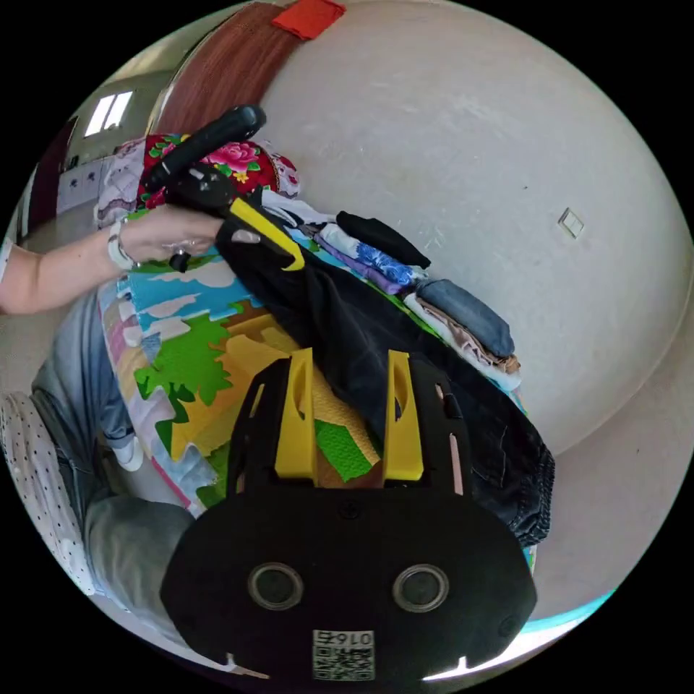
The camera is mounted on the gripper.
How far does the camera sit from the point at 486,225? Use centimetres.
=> 81.8
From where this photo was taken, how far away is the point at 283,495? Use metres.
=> 0.047
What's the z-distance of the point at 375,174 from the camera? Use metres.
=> 0.959
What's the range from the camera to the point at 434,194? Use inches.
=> 34.5
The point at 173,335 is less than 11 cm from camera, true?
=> nope
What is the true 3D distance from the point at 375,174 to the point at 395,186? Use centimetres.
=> 15.5
